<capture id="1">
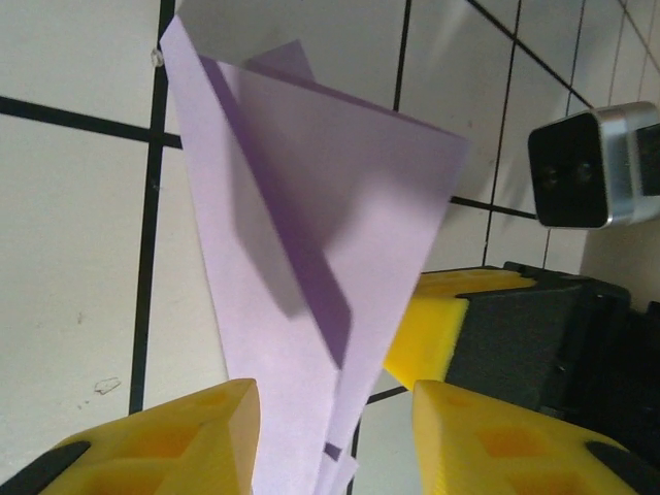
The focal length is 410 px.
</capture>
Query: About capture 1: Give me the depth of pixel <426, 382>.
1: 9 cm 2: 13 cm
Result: 1: 9 cm
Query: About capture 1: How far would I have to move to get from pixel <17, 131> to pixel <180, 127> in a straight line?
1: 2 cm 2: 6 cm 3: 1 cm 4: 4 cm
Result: 4: 4 cm
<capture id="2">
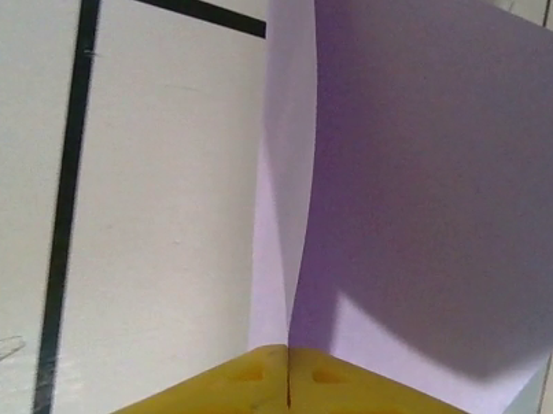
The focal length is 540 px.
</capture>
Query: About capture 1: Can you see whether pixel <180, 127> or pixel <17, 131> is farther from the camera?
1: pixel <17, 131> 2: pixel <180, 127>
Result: 2: pixel <180, 127>
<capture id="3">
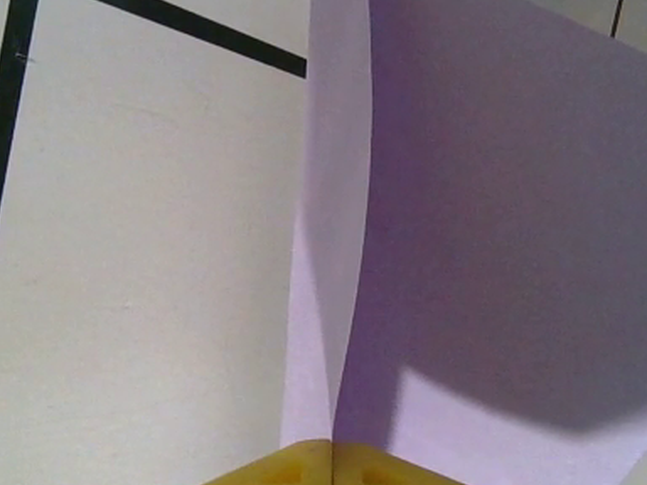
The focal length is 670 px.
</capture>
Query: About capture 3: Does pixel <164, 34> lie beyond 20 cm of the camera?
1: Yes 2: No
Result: 2: No
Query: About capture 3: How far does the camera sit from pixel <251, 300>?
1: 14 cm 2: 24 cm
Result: 1: 14 cm
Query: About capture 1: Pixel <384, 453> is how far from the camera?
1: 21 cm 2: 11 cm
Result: 1: 21 cm
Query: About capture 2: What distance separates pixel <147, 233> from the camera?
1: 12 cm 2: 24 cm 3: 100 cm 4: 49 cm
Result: 1: 12 cm
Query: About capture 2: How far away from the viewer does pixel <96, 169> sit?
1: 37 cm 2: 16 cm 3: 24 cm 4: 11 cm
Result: 4: 11 cm
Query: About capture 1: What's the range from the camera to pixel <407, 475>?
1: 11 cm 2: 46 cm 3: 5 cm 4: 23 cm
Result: 4: 23 cm
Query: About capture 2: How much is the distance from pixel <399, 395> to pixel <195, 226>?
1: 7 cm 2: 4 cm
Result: 1: 7 cm
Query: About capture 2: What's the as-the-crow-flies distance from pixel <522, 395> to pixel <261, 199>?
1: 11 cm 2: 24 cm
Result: 2: 24 cm
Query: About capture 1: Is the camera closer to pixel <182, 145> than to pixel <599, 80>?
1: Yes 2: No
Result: 1: Yes
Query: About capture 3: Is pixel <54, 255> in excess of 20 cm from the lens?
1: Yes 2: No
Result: 2: No
